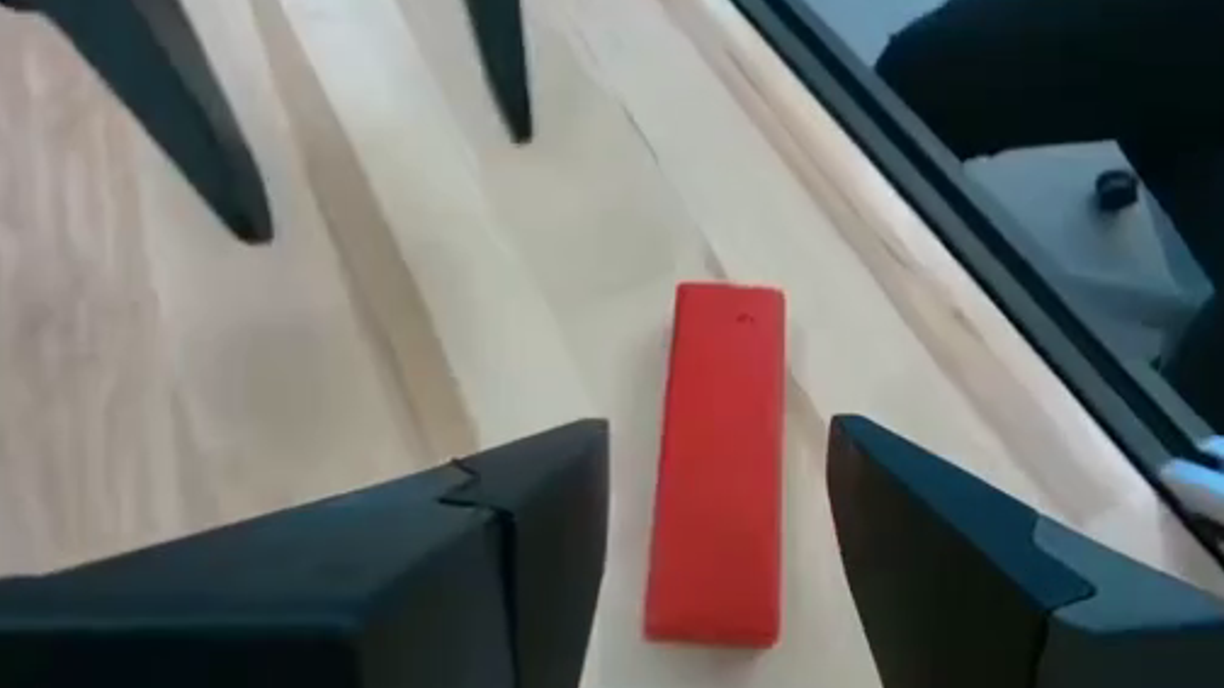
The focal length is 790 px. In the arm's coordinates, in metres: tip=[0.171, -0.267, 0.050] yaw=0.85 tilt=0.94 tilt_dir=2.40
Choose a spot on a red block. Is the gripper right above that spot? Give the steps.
Red block: pixel (715, 567)
Where the gripper would land: (692, 553)
Error right in the image ≈ 0.003 m
Error up in the image ≈ -0.002 m
Image right, in the arm's axes = (cos(yaw), sin(yaw)) = (cos(0.85), sin(0.85)) = (0.660, 0.751)
Image up, in the arm's axes = (-sin(yaw), cos(yaw)) = (-0.751, 0.660)
Move = error right × image right + error up × image up = 0.003 × (0.660, 0.751) + (-0.002) × (-0.751, 0.660) = (0.003, 0.001) m
New position = tip + move = (0.171, -0.267) + (0.003, 0.001) = (0.174, -0.266) m
Length of the move = √(0.003² + 0.001²) = 0.003 m
Lined up (within 0.02 m)? 0.003 < 0.02, so yes
